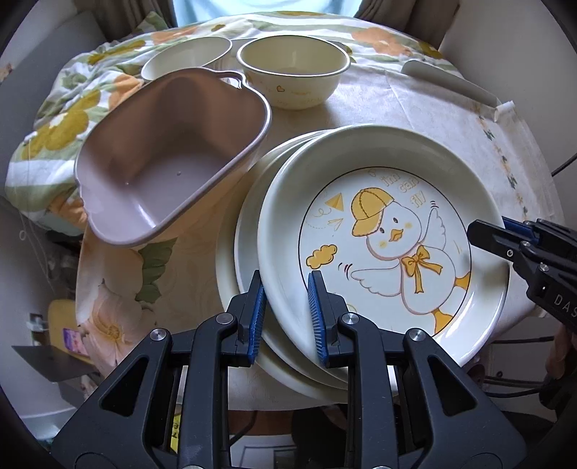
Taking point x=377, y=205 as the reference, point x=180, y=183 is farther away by 3.3 cm.
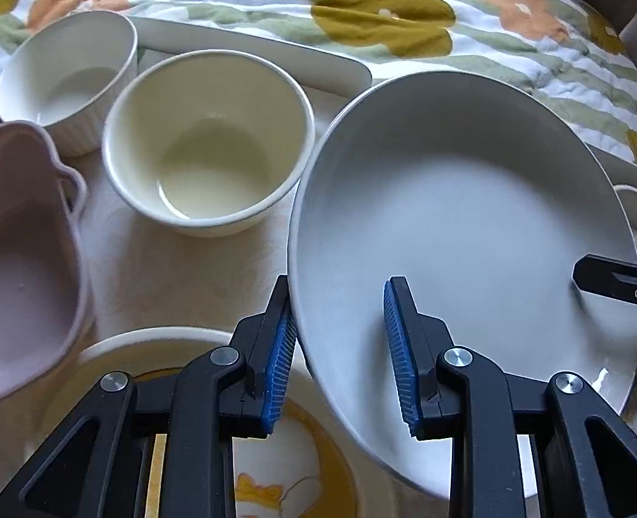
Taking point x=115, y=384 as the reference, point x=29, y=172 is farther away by 9.7 cm.
